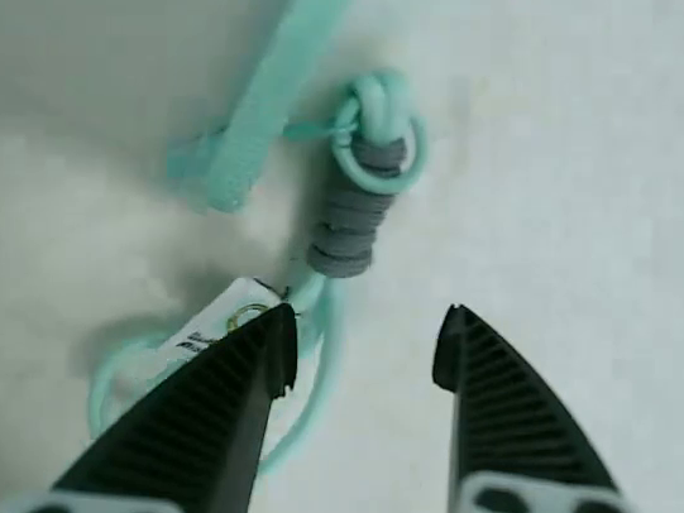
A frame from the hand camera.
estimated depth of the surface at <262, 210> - 6.3 inches.
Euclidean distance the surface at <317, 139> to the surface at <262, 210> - 1.0 inches.
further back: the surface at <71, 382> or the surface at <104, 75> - The surface at <71, 382>.
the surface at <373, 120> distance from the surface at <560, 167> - 2.0 inches.
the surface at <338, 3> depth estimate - 5.4 inches.
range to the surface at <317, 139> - 6.0 inches.
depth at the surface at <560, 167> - 6.0 inches.
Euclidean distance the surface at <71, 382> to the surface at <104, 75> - 3.9 inches.
